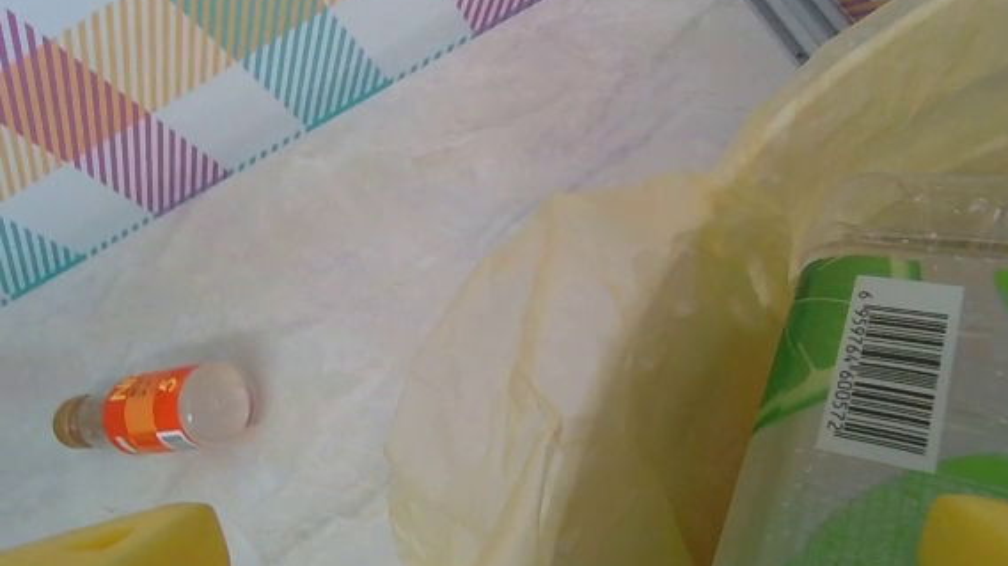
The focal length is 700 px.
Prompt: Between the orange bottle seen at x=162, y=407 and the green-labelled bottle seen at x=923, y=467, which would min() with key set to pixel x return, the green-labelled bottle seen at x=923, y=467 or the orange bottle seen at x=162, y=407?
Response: The orange bottle.

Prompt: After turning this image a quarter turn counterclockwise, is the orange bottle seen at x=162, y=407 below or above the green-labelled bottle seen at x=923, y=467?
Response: Below.

